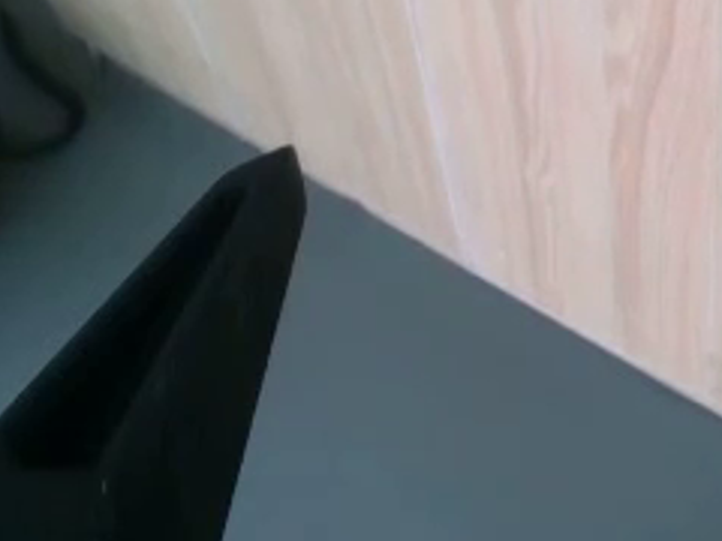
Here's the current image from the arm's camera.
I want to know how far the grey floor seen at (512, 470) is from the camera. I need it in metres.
1.054 m
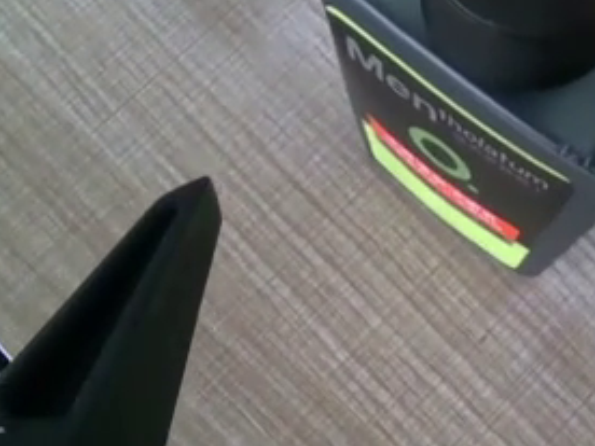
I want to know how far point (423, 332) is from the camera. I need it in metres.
0.197 m
